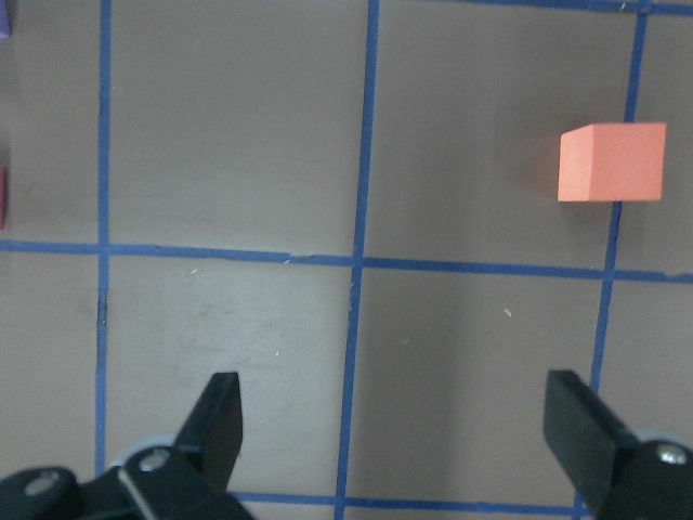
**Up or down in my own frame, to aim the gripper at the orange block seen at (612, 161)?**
It's up.

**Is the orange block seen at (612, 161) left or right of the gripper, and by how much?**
Approximately 7.4 inches right.

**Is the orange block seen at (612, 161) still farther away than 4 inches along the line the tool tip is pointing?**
Yep

